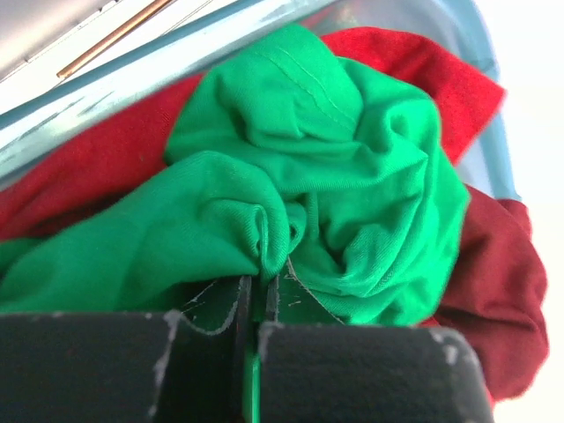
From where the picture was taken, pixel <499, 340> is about 19 centimetres away.
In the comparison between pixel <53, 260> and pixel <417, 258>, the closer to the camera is pixel <53, 260>.
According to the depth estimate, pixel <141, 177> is 12 centimetres from the camera.
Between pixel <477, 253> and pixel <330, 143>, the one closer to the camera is pixel <330, 143>.
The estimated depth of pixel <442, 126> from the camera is 16 centimetres.
